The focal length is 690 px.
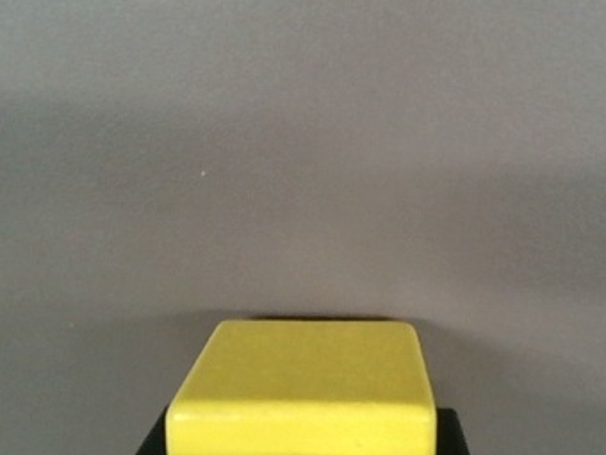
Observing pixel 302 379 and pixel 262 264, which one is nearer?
pixel 302 379

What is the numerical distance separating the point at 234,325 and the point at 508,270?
2.76 inches

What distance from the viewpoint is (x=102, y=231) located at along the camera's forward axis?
0.603ft

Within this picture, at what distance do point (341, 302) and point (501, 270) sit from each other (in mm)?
42

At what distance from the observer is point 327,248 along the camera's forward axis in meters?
0.18

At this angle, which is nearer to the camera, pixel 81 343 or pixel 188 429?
pixel 188 429

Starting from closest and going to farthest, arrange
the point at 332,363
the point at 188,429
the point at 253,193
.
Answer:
1. the point at 188,429
2. the point at 332,363
3. the point at 253,193

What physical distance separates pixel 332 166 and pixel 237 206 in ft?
0.09

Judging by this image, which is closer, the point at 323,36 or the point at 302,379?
the point at 302,379

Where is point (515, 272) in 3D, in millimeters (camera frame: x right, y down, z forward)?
(54, 11, 171)

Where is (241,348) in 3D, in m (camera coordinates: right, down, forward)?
(-0.013, 0.027, 0.158)

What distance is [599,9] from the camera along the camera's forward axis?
0.501ft

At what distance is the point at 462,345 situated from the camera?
7.03 inches

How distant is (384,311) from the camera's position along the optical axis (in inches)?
7.04

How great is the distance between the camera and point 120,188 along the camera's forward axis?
0.18 m

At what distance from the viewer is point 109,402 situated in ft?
0.65

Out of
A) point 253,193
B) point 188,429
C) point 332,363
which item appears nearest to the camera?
point 188,429

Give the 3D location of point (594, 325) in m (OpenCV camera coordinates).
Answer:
(0.075, 0.025, 0.172)

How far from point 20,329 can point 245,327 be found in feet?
0.22

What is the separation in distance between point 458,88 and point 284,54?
43mm

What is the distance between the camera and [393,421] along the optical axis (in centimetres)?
12.8

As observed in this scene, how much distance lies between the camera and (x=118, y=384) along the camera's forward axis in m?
0.20

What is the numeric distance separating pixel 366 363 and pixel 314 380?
15 mm
